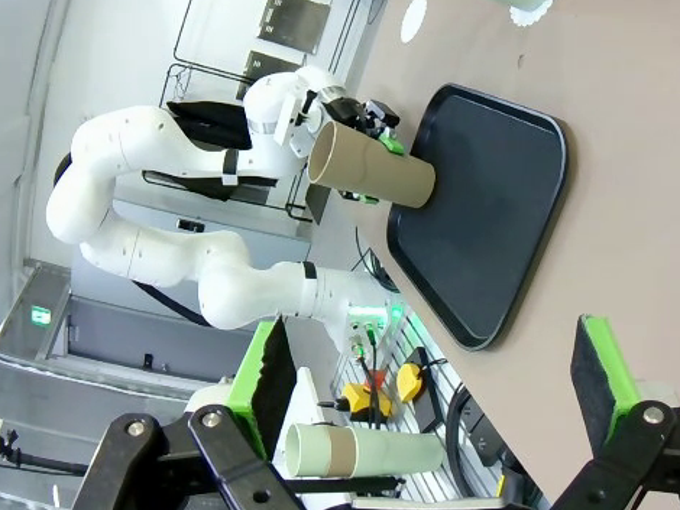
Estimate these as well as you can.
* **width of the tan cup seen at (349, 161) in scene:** 0.067 m.
